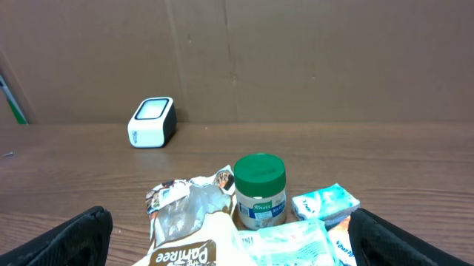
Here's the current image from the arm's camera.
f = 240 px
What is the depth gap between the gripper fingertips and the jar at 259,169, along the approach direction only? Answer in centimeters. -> Roughly 18.1 centimeters
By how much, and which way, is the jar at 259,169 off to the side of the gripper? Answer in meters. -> Right by 0.029 meters
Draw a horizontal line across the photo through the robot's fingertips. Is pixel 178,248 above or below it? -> Below
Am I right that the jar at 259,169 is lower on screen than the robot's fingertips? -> No
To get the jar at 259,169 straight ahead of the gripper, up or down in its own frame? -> Down
